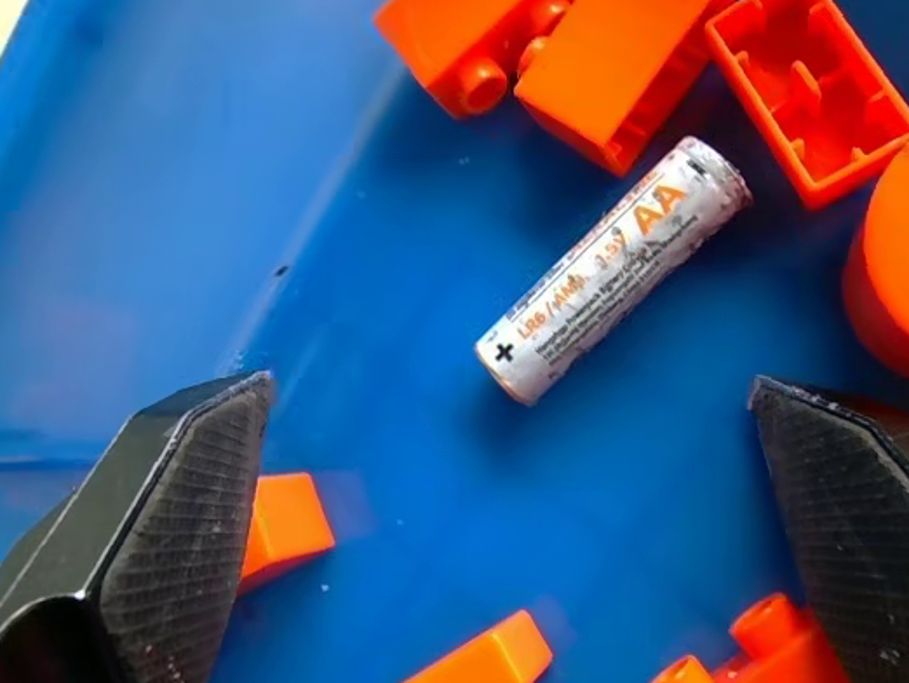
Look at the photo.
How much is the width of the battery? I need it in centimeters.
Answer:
1.2 cm.
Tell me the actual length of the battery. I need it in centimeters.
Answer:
4.5 cm.
